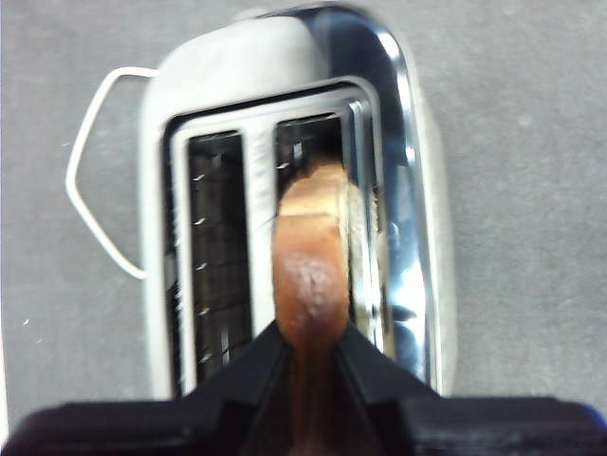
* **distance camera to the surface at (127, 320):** 47.7 cm
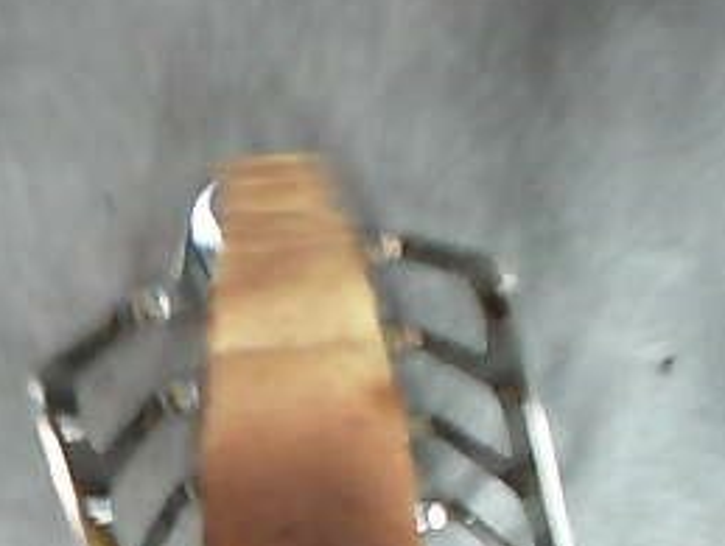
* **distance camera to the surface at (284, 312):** 11.5 cm
